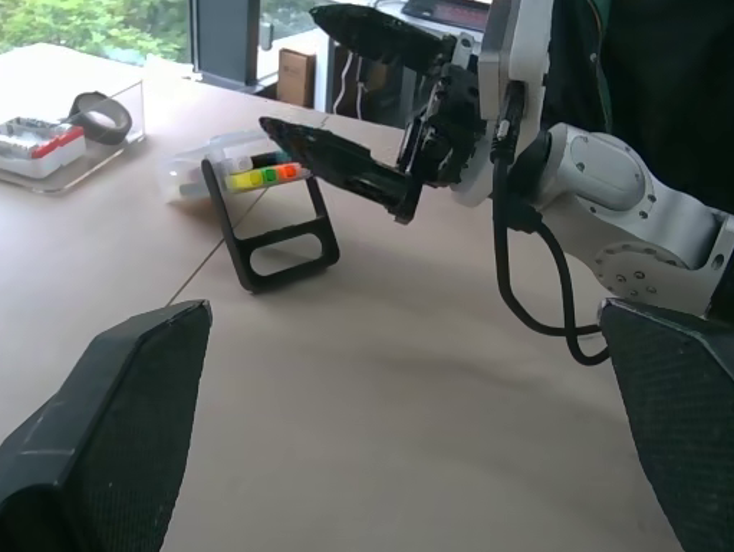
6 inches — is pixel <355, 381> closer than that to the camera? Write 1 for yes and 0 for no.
0
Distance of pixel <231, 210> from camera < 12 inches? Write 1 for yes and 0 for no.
0
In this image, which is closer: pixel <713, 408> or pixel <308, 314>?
Pixel <713, 408>
